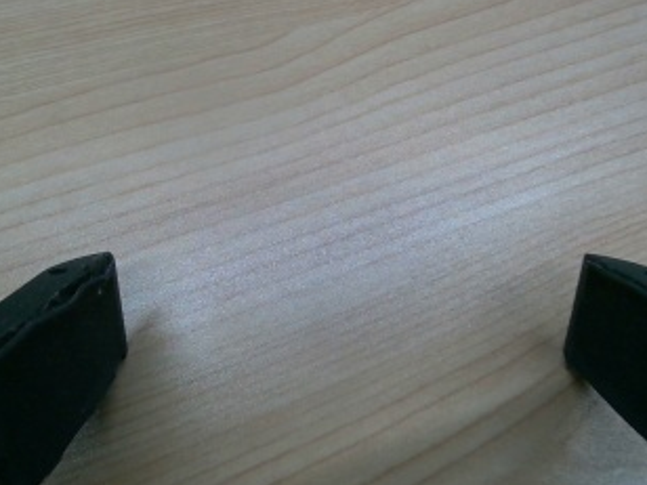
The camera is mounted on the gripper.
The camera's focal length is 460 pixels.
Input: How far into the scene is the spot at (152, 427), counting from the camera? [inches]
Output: 3.5
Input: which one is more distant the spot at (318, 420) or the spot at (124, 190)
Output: spot at (124, 190)
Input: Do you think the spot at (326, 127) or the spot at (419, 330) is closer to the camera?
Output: spot at (419, 330)
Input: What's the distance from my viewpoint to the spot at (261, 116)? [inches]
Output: 4.9
